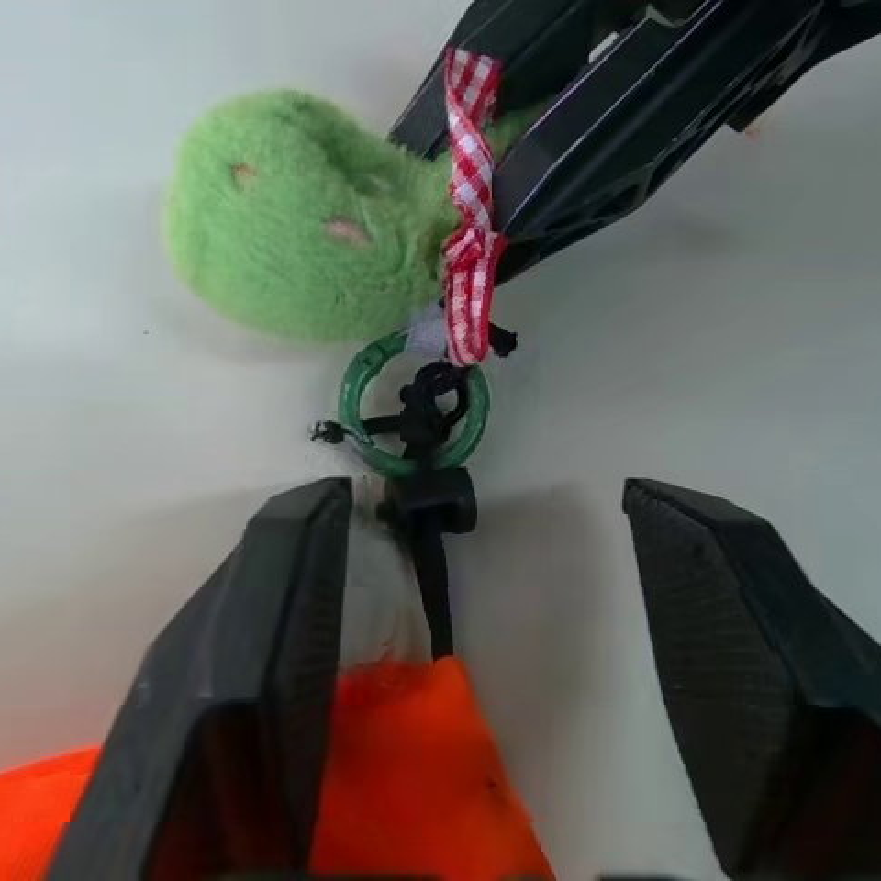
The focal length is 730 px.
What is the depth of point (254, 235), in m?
0.094
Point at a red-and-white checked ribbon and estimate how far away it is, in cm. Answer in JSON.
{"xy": [472, 248], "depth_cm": 9.5}
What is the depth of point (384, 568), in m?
0.107
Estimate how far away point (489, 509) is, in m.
0.113
